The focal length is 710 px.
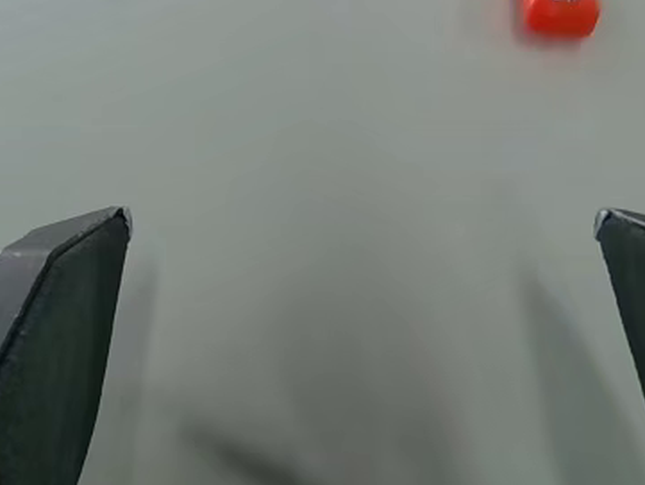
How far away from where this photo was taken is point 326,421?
0.363 feet

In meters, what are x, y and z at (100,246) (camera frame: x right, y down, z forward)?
(-0.028, 0.000, 0.091)

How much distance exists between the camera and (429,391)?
115mm

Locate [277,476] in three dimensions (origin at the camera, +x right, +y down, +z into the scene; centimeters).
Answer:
(-0.7, 3.4, 10.6)

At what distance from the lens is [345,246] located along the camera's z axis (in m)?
0.127

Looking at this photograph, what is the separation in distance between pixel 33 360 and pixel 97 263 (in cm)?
2.3

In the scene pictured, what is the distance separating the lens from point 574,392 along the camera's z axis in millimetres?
117

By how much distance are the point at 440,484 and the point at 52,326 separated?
0.063 metres

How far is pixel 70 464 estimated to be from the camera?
0.078m

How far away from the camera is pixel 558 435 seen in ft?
0.371

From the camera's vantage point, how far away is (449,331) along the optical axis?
0.396 ft

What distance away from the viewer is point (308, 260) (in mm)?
125

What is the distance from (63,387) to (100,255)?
21mm

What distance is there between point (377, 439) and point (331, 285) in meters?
0.027

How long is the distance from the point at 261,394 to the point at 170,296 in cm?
2.3

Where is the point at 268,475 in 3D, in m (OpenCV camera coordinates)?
(-0.008, 0.034, 0.106)

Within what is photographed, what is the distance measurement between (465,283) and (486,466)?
31 millimetres

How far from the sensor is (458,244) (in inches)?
5.10
